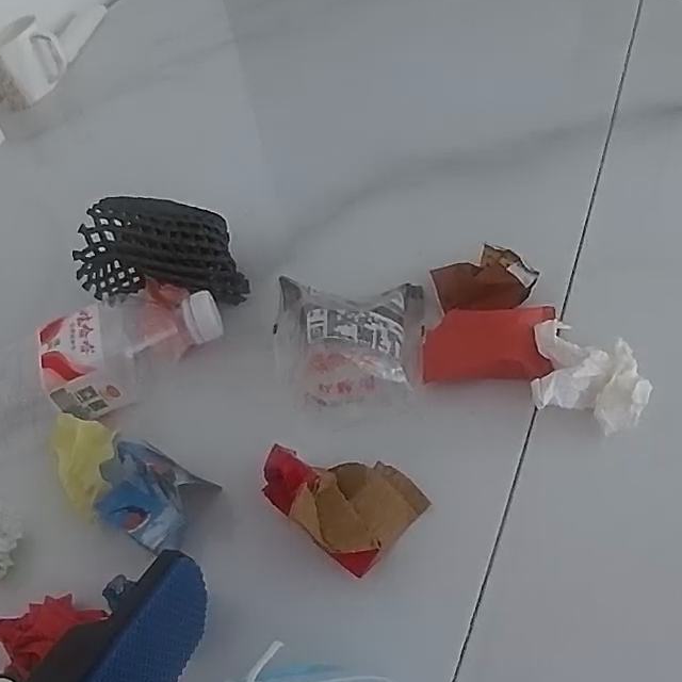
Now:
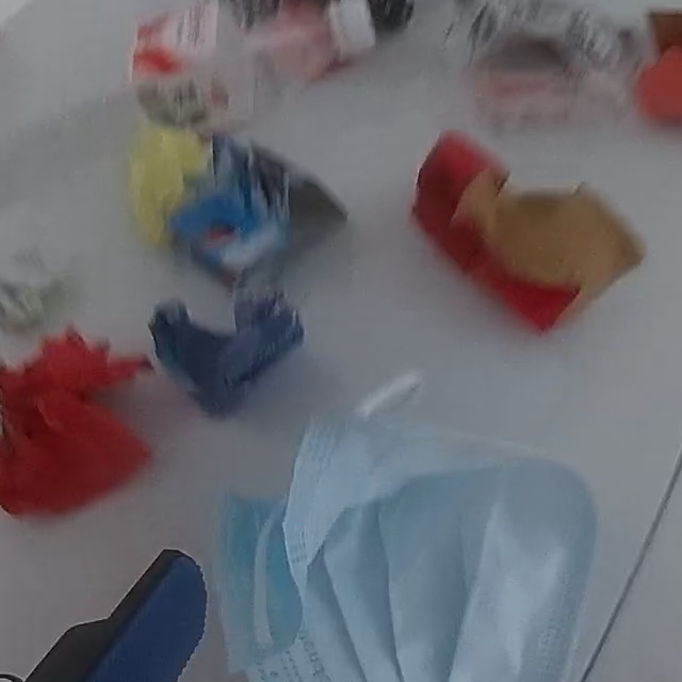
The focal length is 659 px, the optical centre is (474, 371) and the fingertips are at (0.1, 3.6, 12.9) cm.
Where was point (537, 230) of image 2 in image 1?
[349, 504]
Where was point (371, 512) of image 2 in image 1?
out of view
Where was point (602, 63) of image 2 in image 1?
[388, 357]
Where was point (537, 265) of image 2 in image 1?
[349, 539]
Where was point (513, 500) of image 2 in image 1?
out of view
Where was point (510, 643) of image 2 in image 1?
out of view
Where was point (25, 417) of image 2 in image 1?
[26, 659]
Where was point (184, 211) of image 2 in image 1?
[105, 498]
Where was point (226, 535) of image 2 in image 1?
out of view
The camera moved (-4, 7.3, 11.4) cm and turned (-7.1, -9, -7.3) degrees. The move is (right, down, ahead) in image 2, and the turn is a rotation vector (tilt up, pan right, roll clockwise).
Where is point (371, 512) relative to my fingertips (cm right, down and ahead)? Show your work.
In image 1: out of view, so can't triangulate
Depth ≈ 20.7 cm
Right of the camera = (x - centre x) × depth / focal length = (371 - 474) × 20.7 / 659 = -3.2 cm
Down from the camera = (y - centre y) × depth / focal length = (512 - 371) × 20.7 / 659 = 4.4 cm
From the fingertips = (right, down, depth) - fingertips = (-3.2, 4.4, 20.7) - (0.1, 3.6, 12.9) = (-3.3, 0.8, 7.8) cm
Between the fingers? no
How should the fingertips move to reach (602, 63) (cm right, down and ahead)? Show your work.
In image 1: (388, 357)
Lens distortion: too large to triangulate
Depth ≈ 25.7 cm
Right of the camera ≈ 5.5 cm
Down from the camera ≈ -13.2 cm
From the fingertips = (right, down, depth) - fingertips = (5.5, -13.2, 25.7) - (0.1, 3.6, 12.9) = (5.4, -16.8, 12.8) cm
Between the fingers? no
